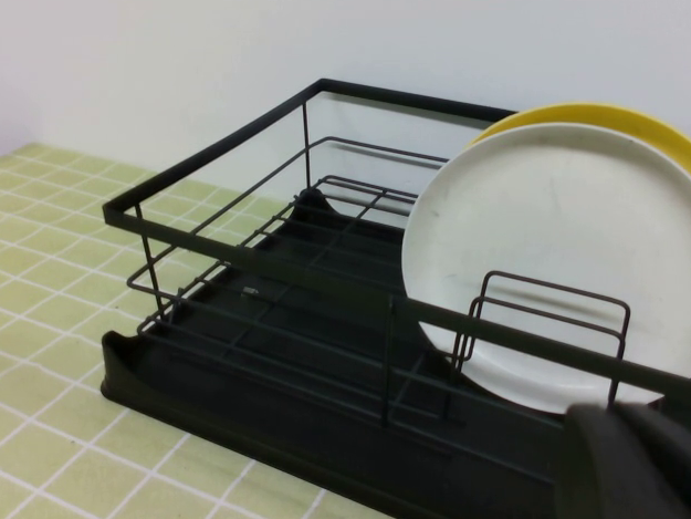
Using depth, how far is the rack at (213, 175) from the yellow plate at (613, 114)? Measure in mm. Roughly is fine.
440
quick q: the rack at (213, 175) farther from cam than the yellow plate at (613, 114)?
yep
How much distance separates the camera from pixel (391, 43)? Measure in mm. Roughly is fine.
536
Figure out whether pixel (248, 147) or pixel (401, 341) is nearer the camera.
pixel (401, 341)
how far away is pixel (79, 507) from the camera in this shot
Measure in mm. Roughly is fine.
358
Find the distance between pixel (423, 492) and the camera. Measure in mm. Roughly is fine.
368
